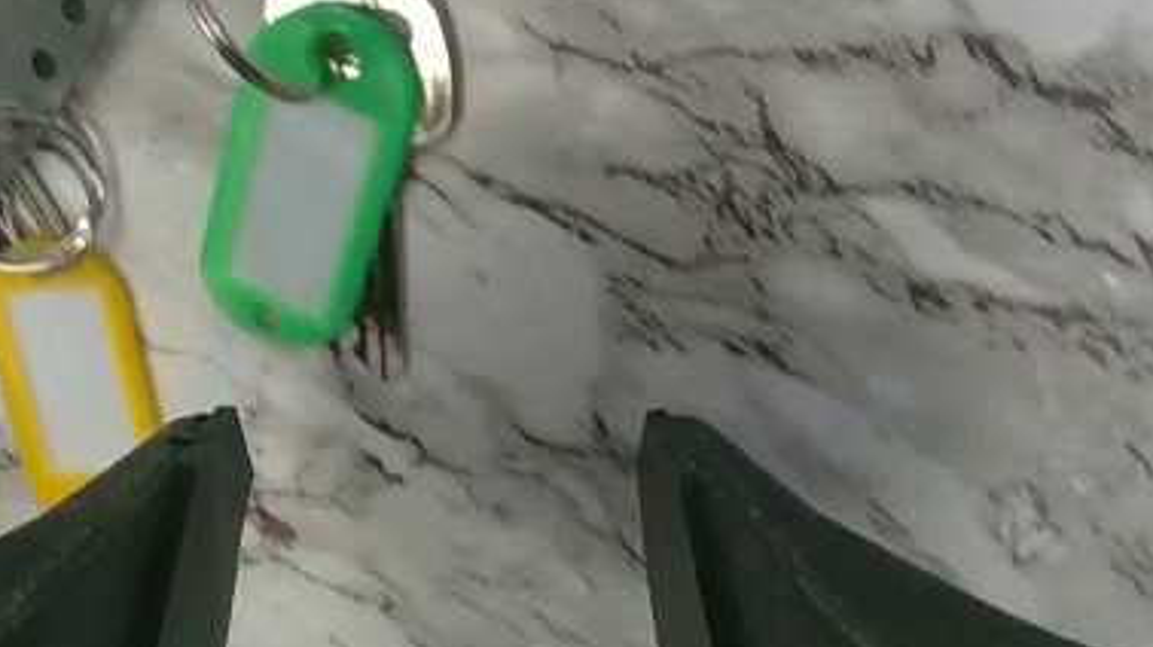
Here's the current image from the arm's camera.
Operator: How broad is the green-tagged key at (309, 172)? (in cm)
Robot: It's about 2.3 cm across.
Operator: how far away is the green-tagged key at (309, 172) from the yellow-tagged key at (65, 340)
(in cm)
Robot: Close to 5.1 cm.
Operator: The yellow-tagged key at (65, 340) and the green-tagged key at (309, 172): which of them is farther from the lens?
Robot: That would be the yellow-tagged key.
